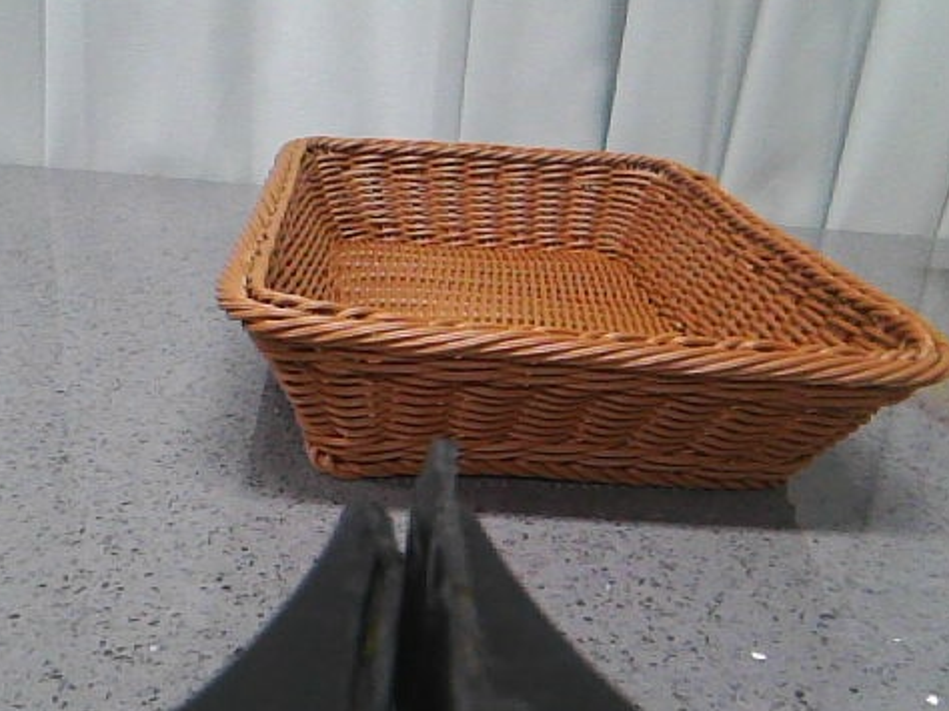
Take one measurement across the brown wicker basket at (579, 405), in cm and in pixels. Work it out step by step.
Real span ≈ 24.0 cm
Edges: (218, 304), (931, 324)
Apparent span = √((931 - 218)² + (324 - 304)²) = 713 px
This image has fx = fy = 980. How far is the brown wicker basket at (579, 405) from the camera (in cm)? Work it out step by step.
Depth = focal length · real span / apparent span = 980 · 24.0 / 713 = 33.0 cm
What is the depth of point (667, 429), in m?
0.32
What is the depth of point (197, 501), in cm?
31.8
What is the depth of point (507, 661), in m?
0.07
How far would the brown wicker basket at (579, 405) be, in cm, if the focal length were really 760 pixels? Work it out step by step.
Depth = focal length · real span / apparent span = 760 · 24.0 / 713 = 25.6 cm
